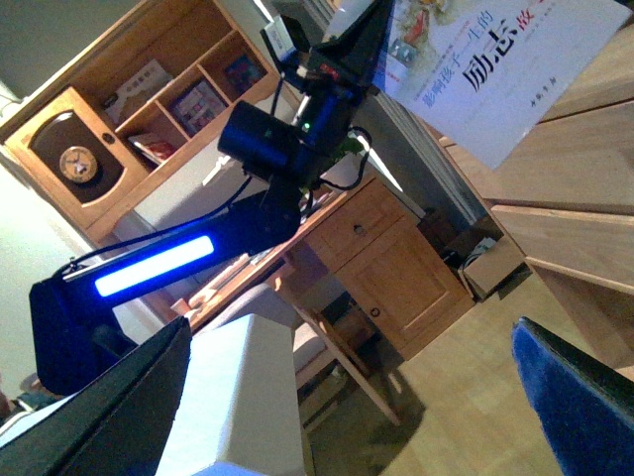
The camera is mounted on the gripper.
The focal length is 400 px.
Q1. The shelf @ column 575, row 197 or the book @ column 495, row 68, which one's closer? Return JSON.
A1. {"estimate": "book"}

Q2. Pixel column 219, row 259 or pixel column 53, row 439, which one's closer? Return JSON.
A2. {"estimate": "pixel column 53, row 439"}

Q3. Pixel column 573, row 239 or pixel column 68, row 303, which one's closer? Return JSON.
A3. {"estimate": "pixel column 68, row 303"}

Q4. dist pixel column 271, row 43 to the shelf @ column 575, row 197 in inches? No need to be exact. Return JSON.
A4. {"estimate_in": 19}

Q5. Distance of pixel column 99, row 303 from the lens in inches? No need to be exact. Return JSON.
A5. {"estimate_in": 15}

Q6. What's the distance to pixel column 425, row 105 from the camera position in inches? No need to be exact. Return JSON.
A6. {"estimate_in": 13}

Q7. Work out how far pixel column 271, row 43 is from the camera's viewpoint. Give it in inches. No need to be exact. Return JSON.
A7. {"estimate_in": 15}

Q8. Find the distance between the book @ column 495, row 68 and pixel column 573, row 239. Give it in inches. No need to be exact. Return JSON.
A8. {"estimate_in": 18}

